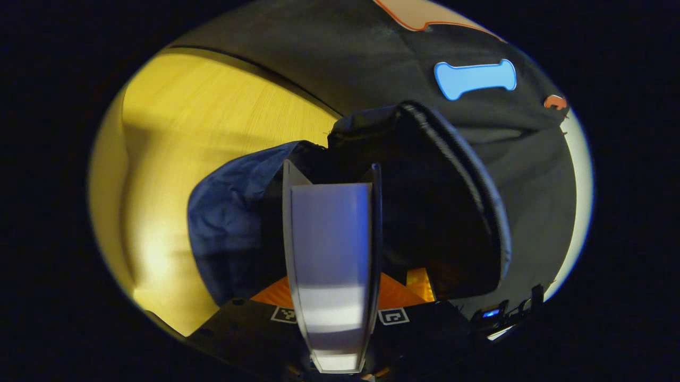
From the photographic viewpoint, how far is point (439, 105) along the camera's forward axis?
0.205 meters

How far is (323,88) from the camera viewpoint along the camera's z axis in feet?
0.696

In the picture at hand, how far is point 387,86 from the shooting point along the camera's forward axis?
195 millimetres

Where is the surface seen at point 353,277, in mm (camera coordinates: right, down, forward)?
(5, 37, 58)

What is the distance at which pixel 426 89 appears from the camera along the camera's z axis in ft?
0.596

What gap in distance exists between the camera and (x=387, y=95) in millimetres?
213

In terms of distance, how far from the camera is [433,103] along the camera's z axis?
0.670 feet

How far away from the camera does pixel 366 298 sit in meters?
0.057

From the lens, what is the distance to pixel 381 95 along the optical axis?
214 mm

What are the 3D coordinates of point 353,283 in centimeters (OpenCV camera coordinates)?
(0.5, 4.0, 5.8)

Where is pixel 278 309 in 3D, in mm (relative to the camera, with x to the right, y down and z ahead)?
(-29, 61, 58)

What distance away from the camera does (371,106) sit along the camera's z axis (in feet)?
0.792
